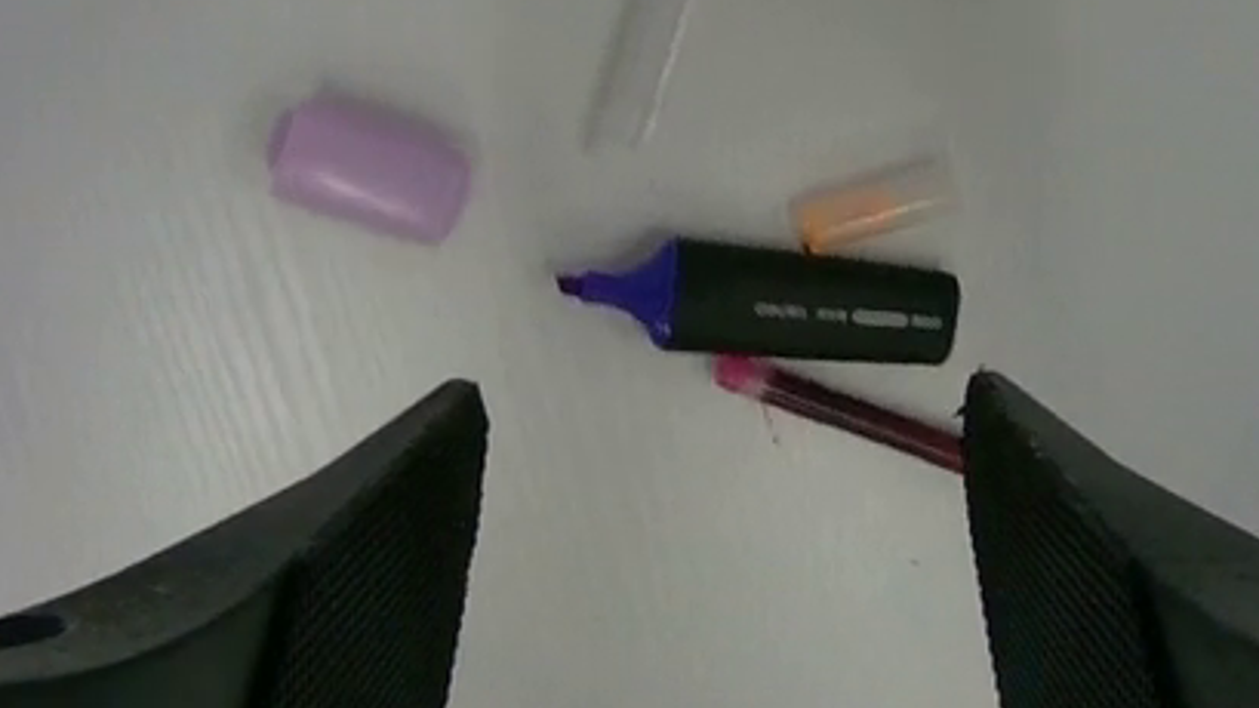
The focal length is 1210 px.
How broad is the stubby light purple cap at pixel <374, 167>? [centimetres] 2.6 cm
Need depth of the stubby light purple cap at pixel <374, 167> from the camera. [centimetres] 26.6 cm
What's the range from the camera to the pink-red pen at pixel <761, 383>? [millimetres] 299 mm
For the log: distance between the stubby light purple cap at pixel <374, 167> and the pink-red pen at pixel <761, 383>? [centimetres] 10.6 cm
